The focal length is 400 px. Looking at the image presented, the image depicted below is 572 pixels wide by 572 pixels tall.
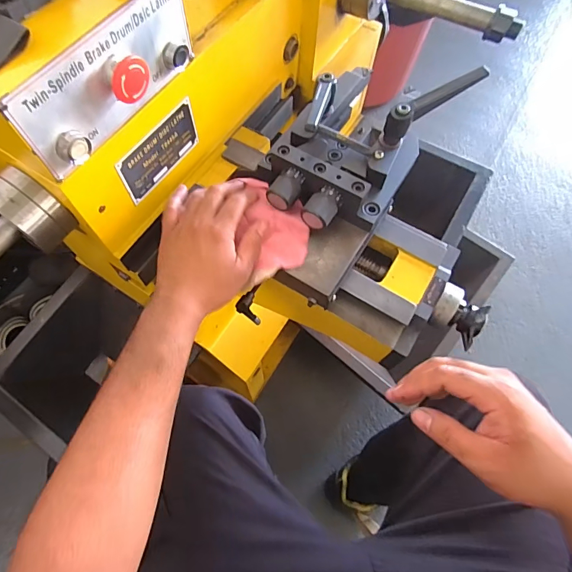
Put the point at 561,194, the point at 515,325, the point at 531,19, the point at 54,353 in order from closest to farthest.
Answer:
the point at 54,353 < the point at 515,325 < the point at 561,194 < the point at 531,19

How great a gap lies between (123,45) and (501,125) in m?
1.399

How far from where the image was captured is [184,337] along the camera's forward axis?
0.365 metres

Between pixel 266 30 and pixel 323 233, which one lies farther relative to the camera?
pixel 266 30

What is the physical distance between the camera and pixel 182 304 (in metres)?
0.370

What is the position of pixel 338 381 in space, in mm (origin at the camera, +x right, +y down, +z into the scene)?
(129, 238, 1033)

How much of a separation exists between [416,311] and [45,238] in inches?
15.61

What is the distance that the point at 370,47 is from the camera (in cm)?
71.1

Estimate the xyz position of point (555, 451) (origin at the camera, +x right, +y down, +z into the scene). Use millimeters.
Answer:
(188, 115, 302)

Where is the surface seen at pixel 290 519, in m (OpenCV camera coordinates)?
(0.003, 0.268, 0.482)

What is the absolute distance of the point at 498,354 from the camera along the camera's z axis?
1090mm

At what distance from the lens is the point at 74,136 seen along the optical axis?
12.62 inches

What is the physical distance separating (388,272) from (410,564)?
12.56 inches

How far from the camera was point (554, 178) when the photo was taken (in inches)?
50.16

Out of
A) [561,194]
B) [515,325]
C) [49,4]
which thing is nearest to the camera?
[49,4]

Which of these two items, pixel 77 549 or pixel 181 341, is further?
pixel 181 341

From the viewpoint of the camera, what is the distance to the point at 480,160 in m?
1.301

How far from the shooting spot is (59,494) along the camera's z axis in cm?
28.9

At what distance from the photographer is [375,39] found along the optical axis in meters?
0.701

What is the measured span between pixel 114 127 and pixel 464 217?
2.146 ft

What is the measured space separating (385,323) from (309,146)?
21.2 cm

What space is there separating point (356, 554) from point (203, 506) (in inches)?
6.97
